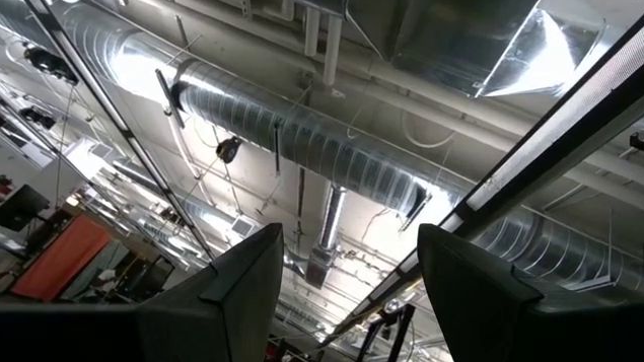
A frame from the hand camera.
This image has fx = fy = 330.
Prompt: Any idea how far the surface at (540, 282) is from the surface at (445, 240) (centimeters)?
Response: 2.6 cm

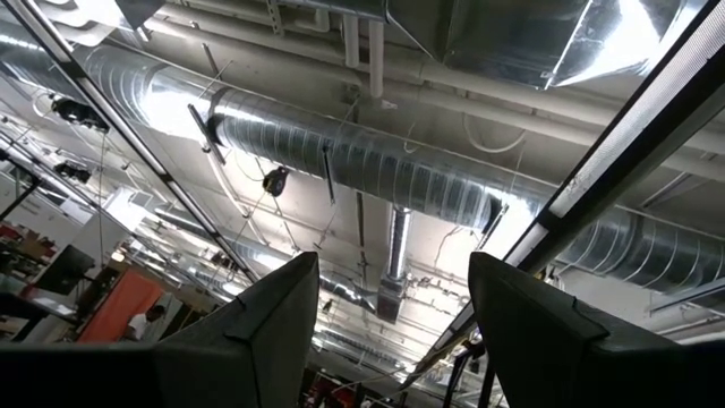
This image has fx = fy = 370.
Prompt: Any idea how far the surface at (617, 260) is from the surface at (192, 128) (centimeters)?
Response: 319.6 cm

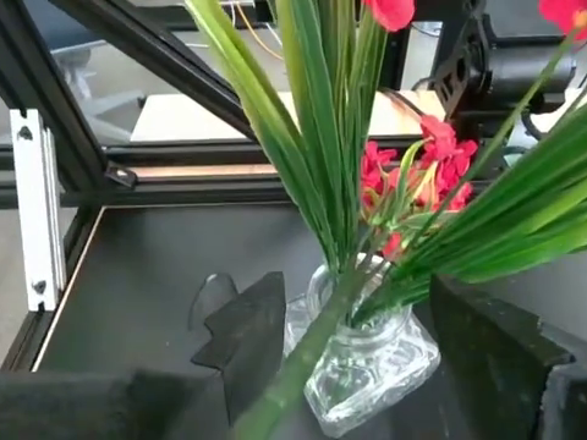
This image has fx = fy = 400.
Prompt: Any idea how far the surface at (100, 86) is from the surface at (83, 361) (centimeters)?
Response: 143.6 cm

